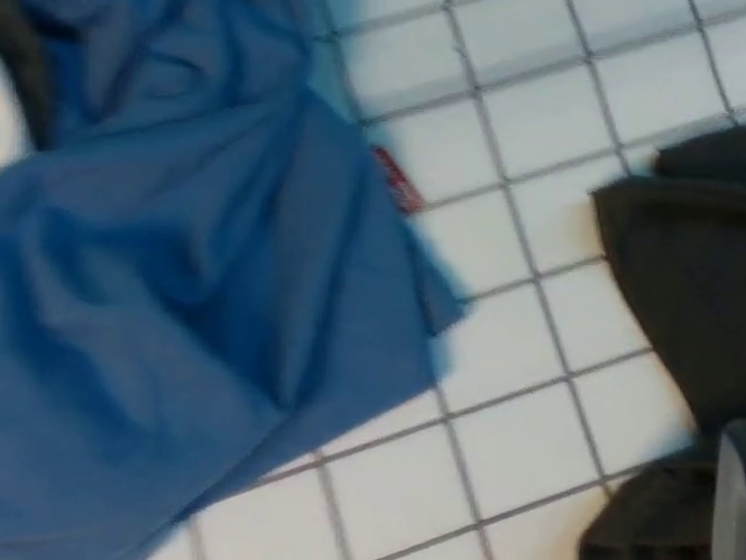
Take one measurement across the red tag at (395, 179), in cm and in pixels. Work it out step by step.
Real span ≈ 3.0 cm
Edges: (376, 146), (415, 211)
Span in the image = √((415 - 376)² + (211 - 146)²) = 76 px
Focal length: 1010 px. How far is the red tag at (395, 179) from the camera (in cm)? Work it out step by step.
Depth = focal length × real span / span in the image = 1010 × 3.0 / 76 = 39.9 cm
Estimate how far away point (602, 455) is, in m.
0.367
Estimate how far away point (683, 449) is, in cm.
36.8
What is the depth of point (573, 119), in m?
0.397
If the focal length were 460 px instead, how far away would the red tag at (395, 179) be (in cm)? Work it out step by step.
Depth = focal length × real span / span in the image = 460 × 3.0 / 76 = 18.2 cm
